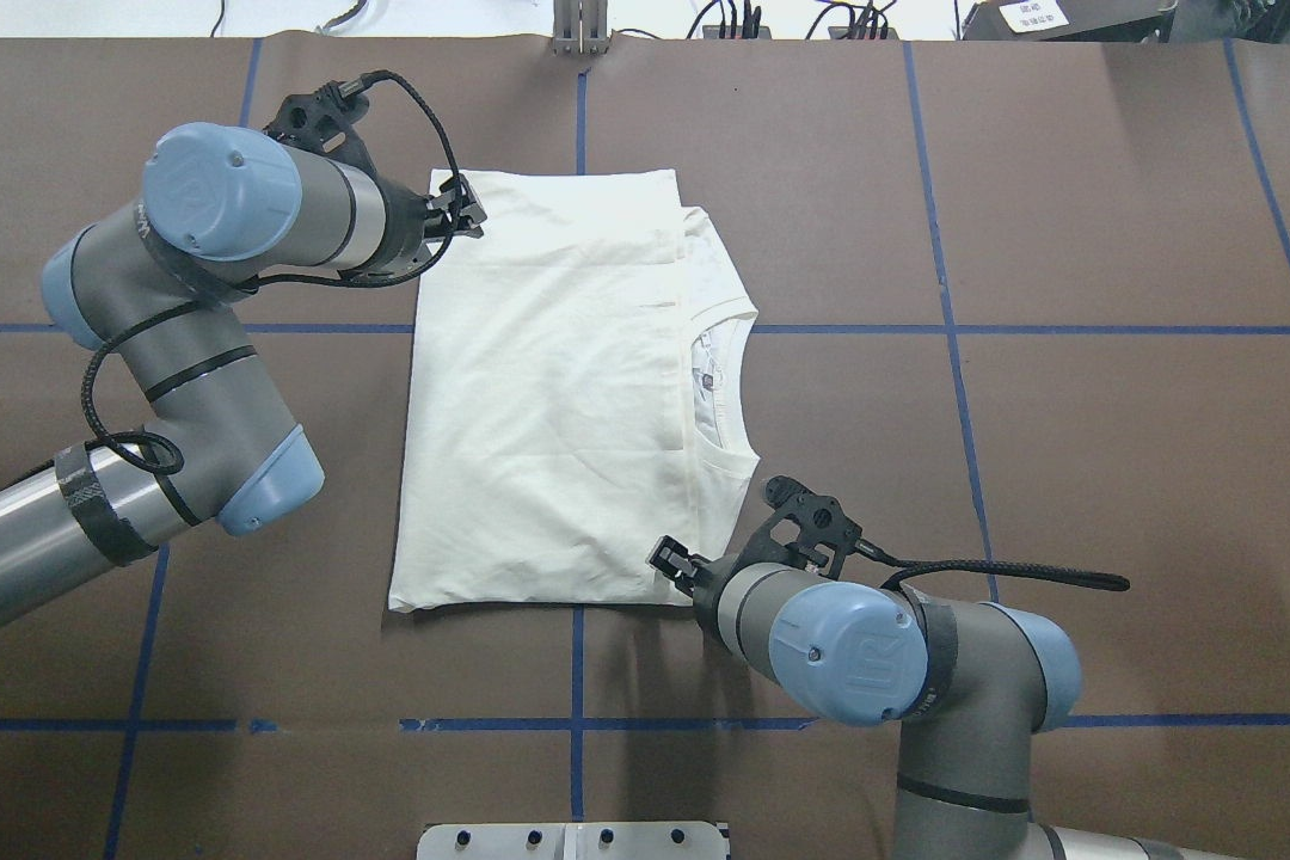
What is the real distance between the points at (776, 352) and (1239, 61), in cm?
71.8
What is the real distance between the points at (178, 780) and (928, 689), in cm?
63.6
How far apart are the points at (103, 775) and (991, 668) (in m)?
0.731
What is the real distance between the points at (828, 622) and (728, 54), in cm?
80.9
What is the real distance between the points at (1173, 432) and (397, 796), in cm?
84.3
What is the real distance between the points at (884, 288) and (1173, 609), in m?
0.423
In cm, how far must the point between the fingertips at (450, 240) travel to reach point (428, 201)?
11.3
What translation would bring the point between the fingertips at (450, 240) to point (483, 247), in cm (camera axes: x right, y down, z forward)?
1.0, -2.5, 14.4
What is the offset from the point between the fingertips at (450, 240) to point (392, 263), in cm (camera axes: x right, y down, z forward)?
-1.7, 5.1, -15.1
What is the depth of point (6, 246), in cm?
93.0
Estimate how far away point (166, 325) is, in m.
0.522
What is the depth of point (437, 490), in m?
0.811
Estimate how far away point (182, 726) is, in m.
0.754
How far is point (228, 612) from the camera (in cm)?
79.0
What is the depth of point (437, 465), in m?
0.817
